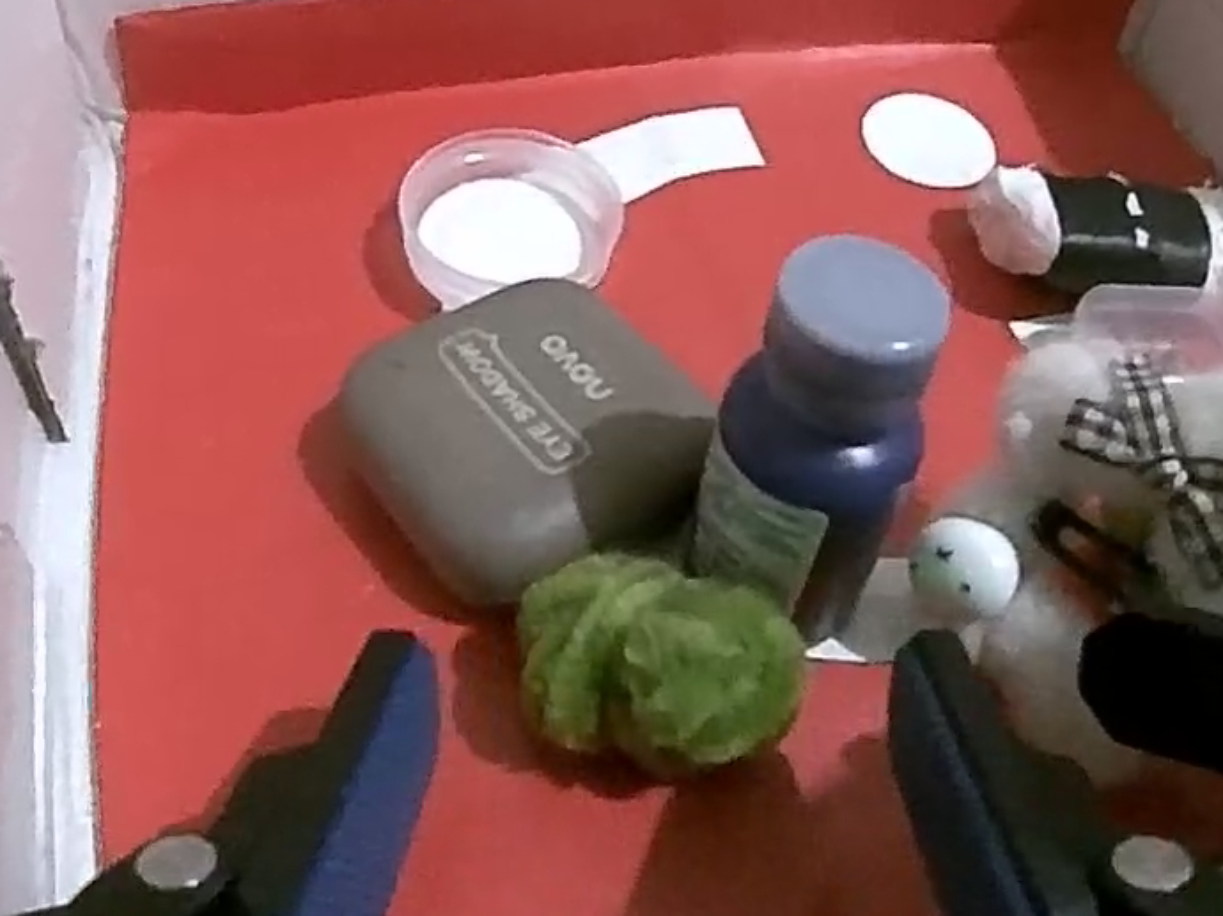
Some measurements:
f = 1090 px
### To slide the grey pouch toward the blue bottle at (821, 419), which way should I push it, left or right, from the camera's view?
A: left
B: right
B

### To swap the places of the blue bottle at (821, 419) and the grey pouch, which way in the image must the grey pouch move, left or right?
A: right
B: left
A

